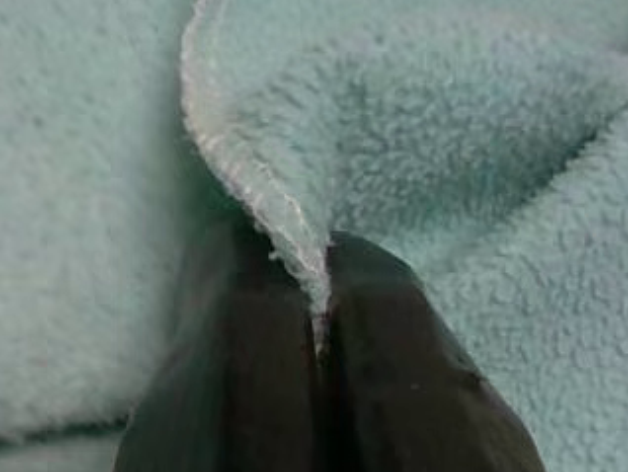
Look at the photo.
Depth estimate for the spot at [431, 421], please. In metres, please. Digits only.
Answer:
0.064
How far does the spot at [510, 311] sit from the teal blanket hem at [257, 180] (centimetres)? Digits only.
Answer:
3.5
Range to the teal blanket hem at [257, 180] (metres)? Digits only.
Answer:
0.087
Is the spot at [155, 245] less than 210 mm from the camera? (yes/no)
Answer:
Yes.
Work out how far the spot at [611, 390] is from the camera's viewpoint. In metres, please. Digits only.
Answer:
0.105
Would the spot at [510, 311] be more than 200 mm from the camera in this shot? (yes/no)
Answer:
No.
